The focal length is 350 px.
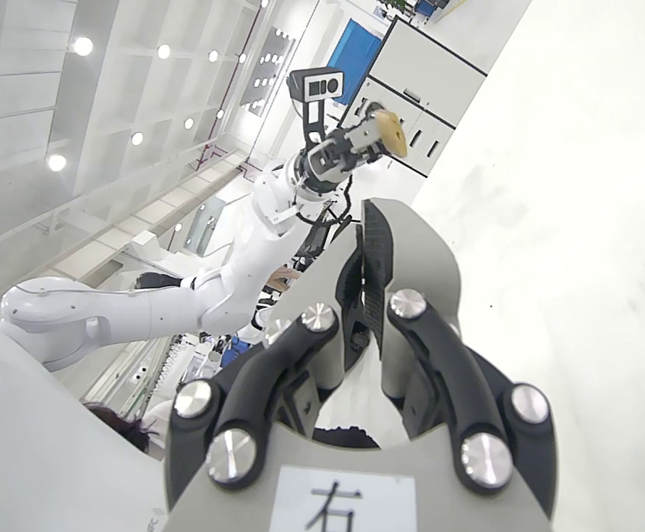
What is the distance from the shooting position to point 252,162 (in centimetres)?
631.1

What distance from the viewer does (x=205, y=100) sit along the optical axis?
5.600 m

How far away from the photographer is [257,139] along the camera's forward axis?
20.578ft

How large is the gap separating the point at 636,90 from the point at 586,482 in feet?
0.909

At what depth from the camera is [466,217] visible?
1.404 ft

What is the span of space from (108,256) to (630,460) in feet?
18.843

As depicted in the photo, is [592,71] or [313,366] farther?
[592,71]

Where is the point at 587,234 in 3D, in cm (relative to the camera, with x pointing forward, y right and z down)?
(23.7, 19.3, -2.2)

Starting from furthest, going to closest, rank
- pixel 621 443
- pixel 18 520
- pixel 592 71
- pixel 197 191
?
1. pixel 197 191
2. pixel 18 520
3. pixel 592 71
4. pixel 621 443

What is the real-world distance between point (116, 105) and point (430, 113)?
13.150ft

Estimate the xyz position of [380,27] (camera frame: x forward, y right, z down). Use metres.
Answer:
(5.621, 1.036, -4.302)

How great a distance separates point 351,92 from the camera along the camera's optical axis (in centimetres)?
209.3

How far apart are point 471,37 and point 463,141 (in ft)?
13.625

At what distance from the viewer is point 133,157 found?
197.59 inches

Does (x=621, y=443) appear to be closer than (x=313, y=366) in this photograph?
No

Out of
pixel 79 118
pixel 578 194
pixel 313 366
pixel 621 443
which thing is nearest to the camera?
pixel 313 366

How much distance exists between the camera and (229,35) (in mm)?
5190

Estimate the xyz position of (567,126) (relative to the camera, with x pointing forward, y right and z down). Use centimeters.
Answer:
(29.8, 23.3, -13.2)

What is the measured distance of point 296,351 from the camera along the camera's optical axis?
8.5 centimetres

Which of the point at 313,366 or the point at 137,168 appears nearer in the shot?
the point at 313,366

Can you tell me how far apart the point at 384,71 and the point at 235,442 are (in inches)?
89.48

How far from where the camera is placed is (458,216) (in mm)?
454

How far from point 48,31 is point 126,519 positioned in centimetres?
412.2
